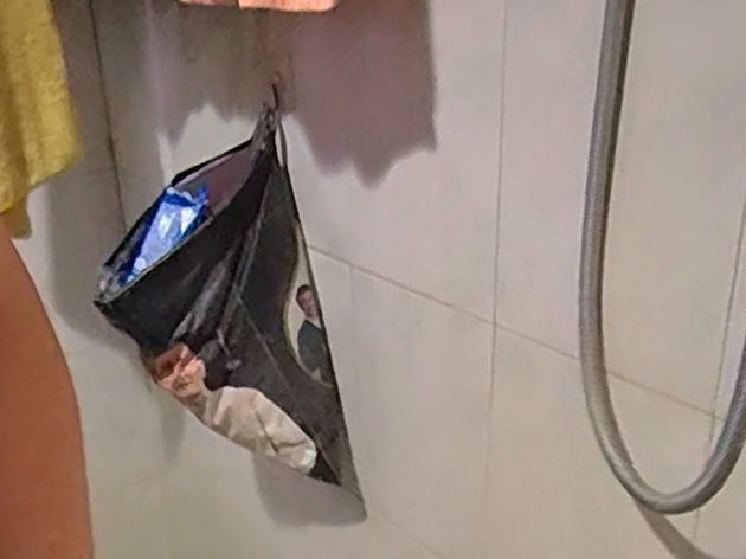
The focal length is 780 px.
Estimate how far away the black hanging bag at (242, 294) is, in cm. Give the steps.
Endpoints: (274, 85), (361, 500)
Physical span ~ 47.1 cm
Span in pixels = sqrt((361 - 274)**2 + (500 - 85)**2) = 424 px
Distance from the camera = focal length * physical span / span in pixels = 780 * 47.1 / 424 = 86.6 cm
